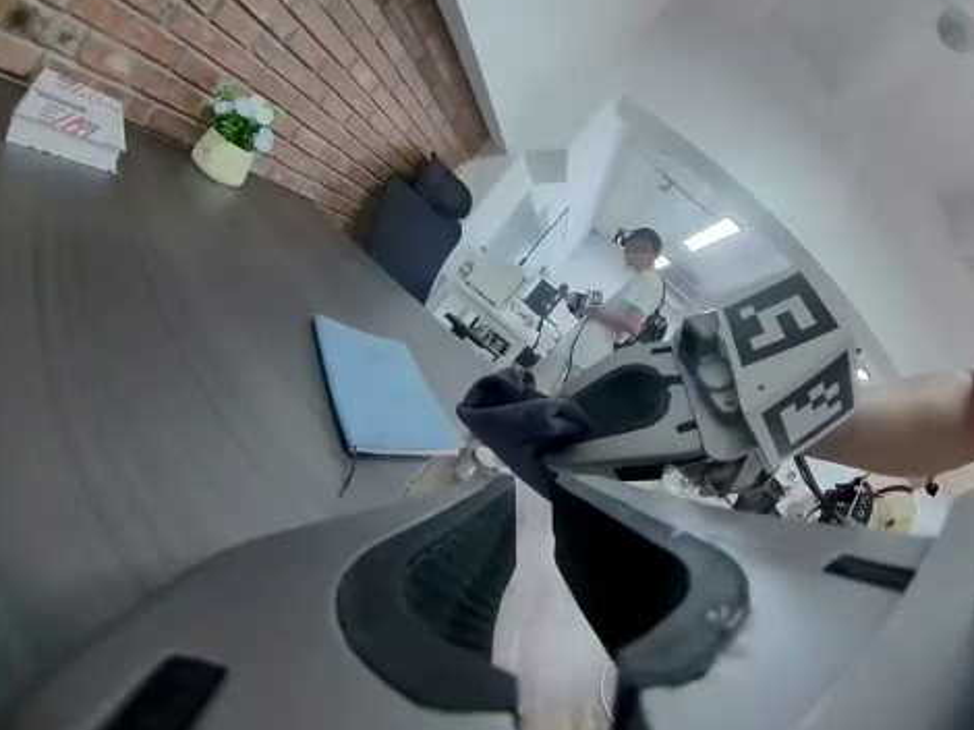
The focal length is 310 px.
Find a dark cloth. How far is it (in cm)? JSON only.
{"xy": [525, 426], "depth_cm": 18.0}
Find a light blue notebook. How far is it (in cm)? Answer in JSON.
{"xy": [386, 407], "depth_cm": 32.5}
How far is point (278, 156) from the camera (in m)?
0.624
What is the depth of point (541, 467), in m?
0.196
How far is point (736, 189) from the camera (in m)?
1.457
